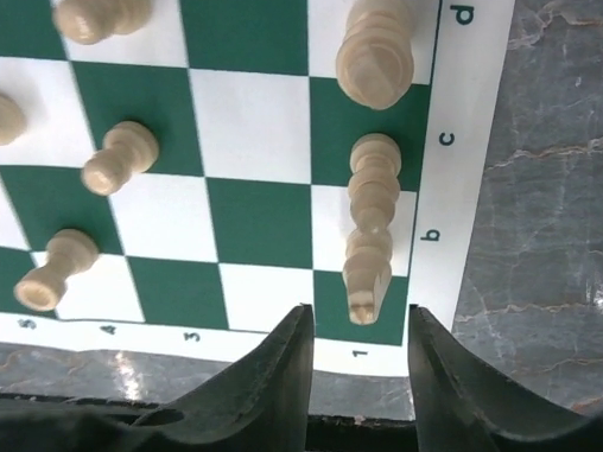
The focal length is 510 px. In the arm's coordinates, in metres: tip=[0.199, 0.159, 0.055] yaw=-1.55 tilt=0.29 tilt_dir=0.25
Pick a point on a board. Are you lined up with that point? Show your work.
Board: pixel (220, 233)
Spot straight below the gripper: (363, 290)
Gap right in the image: about -0.056 m
Gap up in the image: about -0.001 m
Image right, in the arm's axes = (cos(yaw), sin(yaw)) = (cos(-1.55), sin(-1.55)) = (0.021, -1.000)
Image up, in the arm's axes = (-sin(yaw), cos(yaw)) = (1.000, 0.021)
Move = gap right * image right + gap up * image up = -0.056 * (0.021, -1.000) + (-0.001) * (1.000, 0.021) = (-0.002, 0.056) m
New position = tip + move = (0.199, 0.159) + (-0.002, 0.056) = (0.197, 0.215) m
Distance to move = sqrt((-0.002)^2 + 0.056^2) = 0.056 m
Lined up (within 0.02 m)? 0.056 >= 0.02, so no
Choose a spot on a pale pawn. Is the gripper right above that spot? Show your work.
Pale pawn: pixel (74, 252)
Spot straight below the gripper: (363, 290)
Gap right in the image: about -0.109 m
Gap up in the image: about -0.006 m (measured in the arm's xy plane; from this camera angle, the point appears above the landing spot)
Image right, in the arm's axes = (cos(yaw), sin(yaw)) = (cos(-1.55), sin(-1.55)) = (0.021, -1.000)
Image up, in the arm's axes = (-sin(yaw), cos(yaw)) = (1.000, 0.021)
Move = gap right * image right + gap up * image up = -0.109 * (0.021, -1.000) + (-0.006) * (1.000, 0.021) = (-0.008, 0.109) m
New position = tip + move = (0.199, 0.159) + (-0.008, 0.109) = (0.191, 0.268) m
Distance to move = sqrt((-0.008)^2 + 0.109^2) = 0.109 m
Lined up (within 0.02 m)? 0.109 >= 0.02, so no
